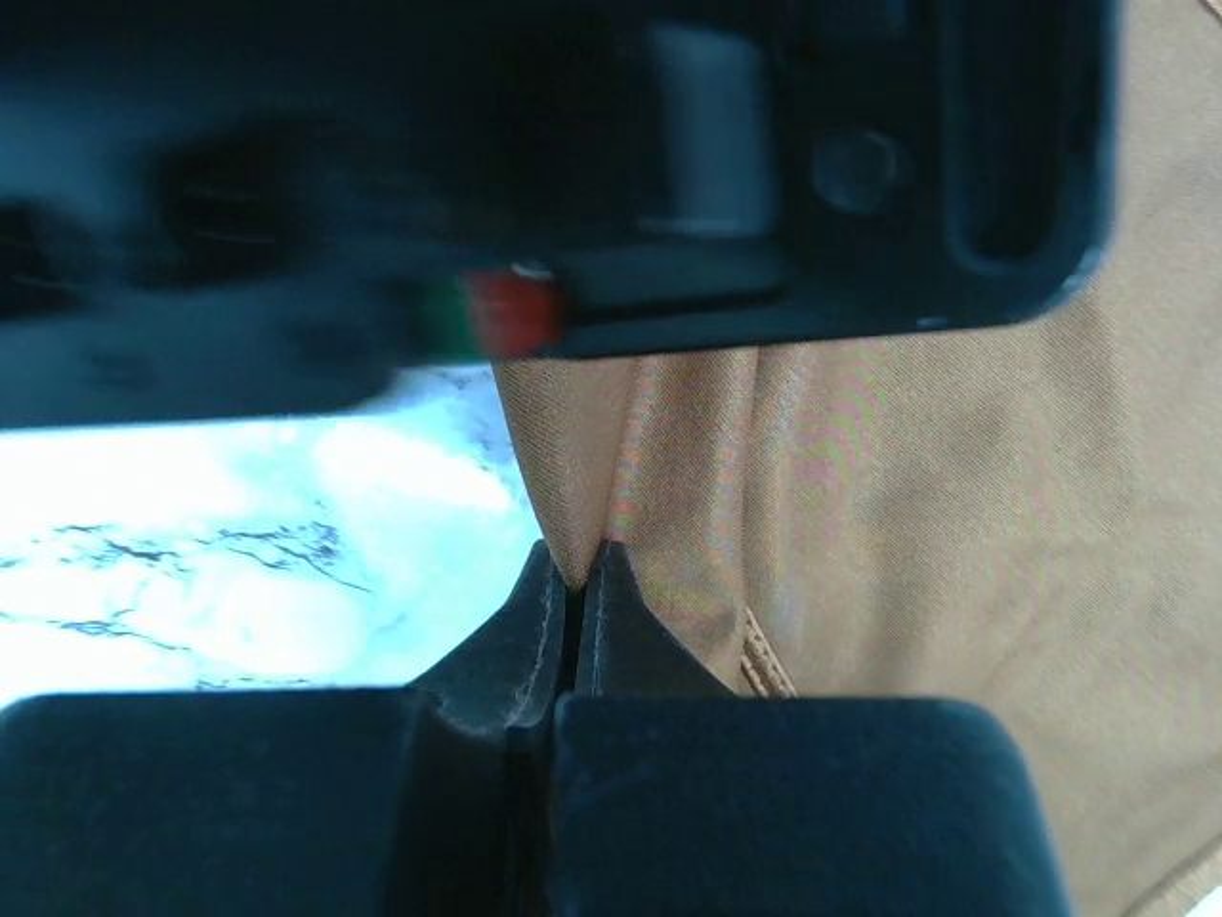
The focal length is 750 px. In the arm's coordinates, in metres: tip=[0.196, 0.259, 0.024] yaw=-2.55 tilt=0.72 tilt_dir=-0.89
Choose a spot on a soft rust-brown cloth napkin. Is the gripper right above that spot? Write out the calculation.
Soft rust-brown cloth napkin: at (917, 574)
Going straight down, the gripper lands at: (593, 543)
Gap right in the image: about 0.070 m
Gap up in the image: about -0.007 m
Image right, in the arm's axes = (cos(yaw), sin(yaw)) = (cos(-2.55), sin(-2.55)) = (-0.830, -0.558)
Image up, in the arm's axes = (-sin(yaw), cos(yaw)) = (0.558, -0.830)
Move = gap right * image right + gap up * image up = 0.070 * (-0.830, -0.558) + (-0.007) * (0.558, -0.830) = (-0.062, -0.033) m
Goal = tip + move = (0.196, 0.259) + (-0.062, -0.033) = (0.134, 0.226) m
Length of the move = sqrt((-0.062)^2 + (-0.033)^2) = 0.070 m
Lined up (within 0.02 m)? 0.070 >= 0.02, so no
